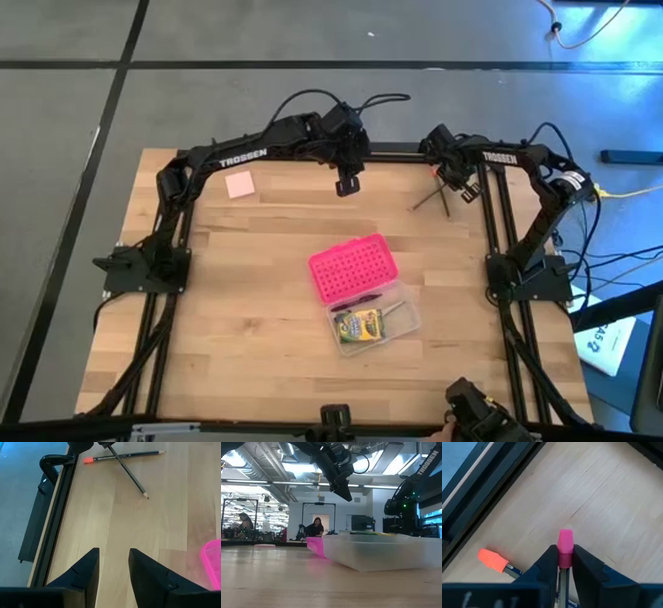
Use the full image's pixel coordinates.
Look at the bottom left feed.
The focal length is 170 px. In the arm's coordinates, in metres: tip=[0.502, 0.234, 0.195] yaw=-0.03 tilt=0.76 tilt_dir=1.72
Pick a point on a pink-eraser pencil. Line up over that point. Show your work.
Pink-eraser pencil: at (131, 476)
Where the gripper would land: (124, 581)
Offset right in the picture ≈ 0.026 m
Offset up in the picture ≈ 0.206 m
Picture right, in the arm's axes = (cos(yaw), sin(yaw)) = (cos(-0.03), sin(-0.03)) = (1.000, -0.030)
Picture up, in the arm's axes = (-sin(yaw), cos(yaw)) = (0.030, 1.000)
Move = offset right × picture right + offset up × picture up = 0.026 × (1.000, -0.030) + 0.206 × (0.030, 1.000) = (0.032, 0.205) m
Target = tip + move = (0.502, 0.234) + (0.032, 0.205) = (0.534, 0.439) m
Distance to move = √(0.032² + 0.205²) = 0.207 m
Lined up before moving (within 0.02 m)? 0.207 ≥ 0.02, so no
